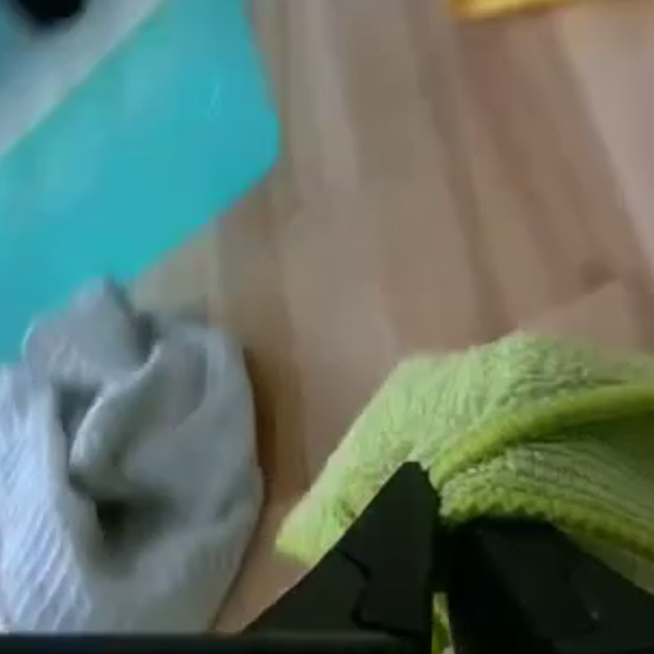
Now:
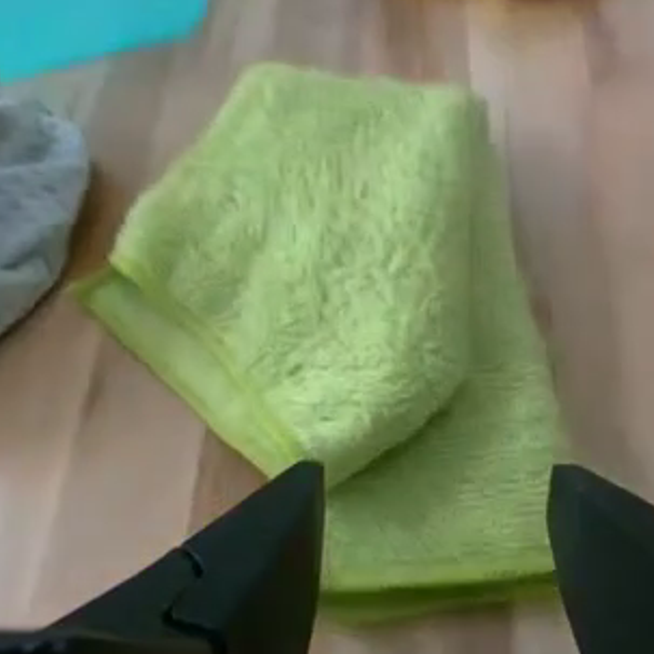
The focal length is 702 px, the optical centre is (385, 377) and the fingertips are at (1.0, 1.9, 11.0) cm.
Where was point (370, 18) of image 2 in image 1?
[455, 77]
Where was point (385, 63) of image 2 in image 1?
[491, 146]
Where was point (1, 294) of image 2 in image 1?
[224, 546]
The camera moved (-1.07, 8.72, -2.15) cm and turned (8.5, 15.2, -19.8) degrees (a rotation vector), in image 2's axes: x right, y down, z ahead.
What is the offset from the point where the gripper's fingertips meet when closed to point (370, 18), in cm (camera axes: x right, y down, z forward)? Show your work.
Same point in image 1: (455, 77)
Lens distortion: small
Corrected for the turn = (455, 77) rotated by (-8.5, -15.2, 19.8) degrees = (347, 202)
Parallax in y = 202 - 18 = 184 px
Pixels from centre = 202 - 377 = -175 px
Depth = (focal length * move down - pixels from centre * move ahead) / parallax = (702 * 8.72 - (-175) * (-2.15)) / 184 = (6121.44 - 376.25) / 184 = 5745.19 / 184 = 31.2 cm
Right of the camera = (x - centre x) * depth / focal length = (370 - 385) * 31.2 / 702 = -0.7 cm
Down from the camera = (y - centre y) * depth / focal length = (18 - 377) * 31.2 / 702 = -16.0 cm
From the fingertips = (right, down, depth) - fingertips = (-0.7, -16.0, 31.2) - (1.0, 1.9, 11.0) = (-1.7, -17.9, 20.2) cm
Would closing now pinch that exact spot? no
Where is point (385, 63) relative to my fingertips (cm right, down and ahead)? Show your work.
Same point in image 1: (491, 146)
Lens distortion: small
Corrected for the turn = (491, 146) rotated by (-8.5, -15.2, 19.8) degrees = (358, 274)
Parallax in y = 274 - 63 = 211 px
Pixels from centre = 274 - 377 = -103 px
Depth = (focal length * move down - pixels from centre * move ahead) / parallax = (702 * 8.72 - (-103) * (-2.15)) / 211 = (6121.44 - 221.45) / 211 = 5899.99 / 211 = 28.0 cm
Right of the camera = (x - centre x) * depth / focal length = (385 - 385) * 28.0 / 702 = 0.0 cm
Down from the camera = (y - centre y) * depth / focal length = (63 - 377) * 28.0 / 702 = -12.5 cm
From the fingertips = (right, down, depth) - fingertips = (0.0, -12.5, 28.0) - (1.0, 1.9, 11.0) = (-1.0, -14.4, 17.0) cm
Would closing now pinch that exact spot? no
